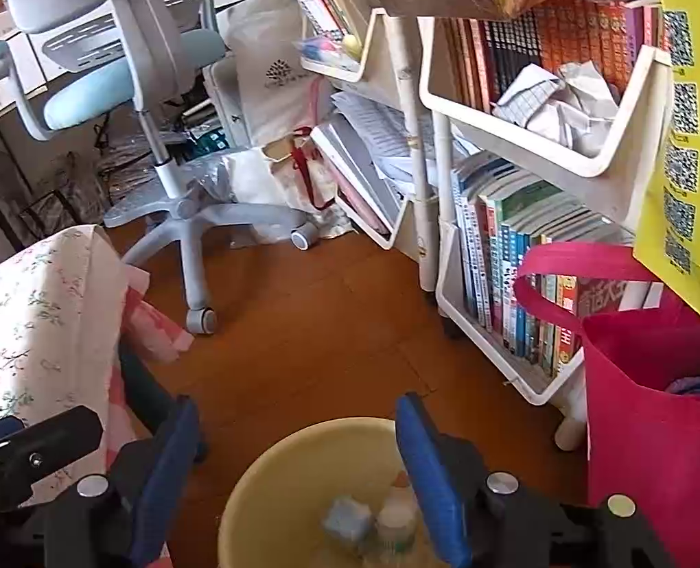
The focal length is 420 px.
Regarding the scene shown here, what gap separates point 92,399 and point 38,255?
18.3 cm

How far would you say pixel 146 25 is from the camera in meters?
0.51

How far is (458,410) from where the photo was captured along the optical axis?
0.63m

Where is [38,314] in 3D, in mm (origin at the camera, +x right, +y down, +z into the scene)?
(-262, 24, 287)

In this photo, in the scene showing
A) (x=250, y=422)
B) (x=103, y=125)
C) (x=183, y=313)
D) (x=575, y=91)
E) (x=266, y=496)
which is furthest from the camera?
(x=103, y=125)

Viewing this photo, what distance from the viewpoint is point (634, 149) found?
0.26 m

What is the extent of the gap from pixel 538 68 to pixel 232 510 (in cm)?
46.9

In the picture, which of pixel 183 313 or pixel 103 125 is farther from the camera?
pixel 103 125

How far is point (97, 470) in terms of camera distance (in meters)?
0.26

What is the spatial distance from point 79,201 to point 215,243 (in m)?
0.66

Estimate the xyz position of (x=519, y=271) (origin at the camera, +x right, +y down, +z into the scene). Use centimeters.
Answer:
(13.0, -1.0, 30.5)

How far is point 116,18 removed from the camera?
48.3 centimetres

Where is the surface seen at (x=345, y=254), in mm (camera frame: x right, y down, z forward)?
(-10, -67, 973)

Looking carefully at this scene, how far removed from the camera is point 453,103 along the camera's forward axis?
0.40 metres

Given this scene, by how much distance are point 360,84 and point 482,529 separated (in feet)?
2.18

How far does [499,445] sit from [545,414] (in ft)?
0.29

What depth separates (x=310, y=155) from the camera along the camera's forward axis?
0.86 m

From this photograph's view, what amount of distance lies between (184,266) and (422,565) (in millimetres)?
756

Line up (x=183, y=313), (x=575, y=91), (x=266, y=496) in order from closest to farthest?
1. (x=575, y=91)
2. (x=266, y=496)
3. (x=183, y=313)

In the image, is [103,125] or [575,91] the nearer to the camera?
[575,91]

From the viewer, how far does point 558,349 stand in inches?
21.43

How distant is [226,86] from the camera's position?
86.1 cm

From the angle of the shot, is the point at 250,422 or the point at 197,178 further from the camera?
the point at 197,178
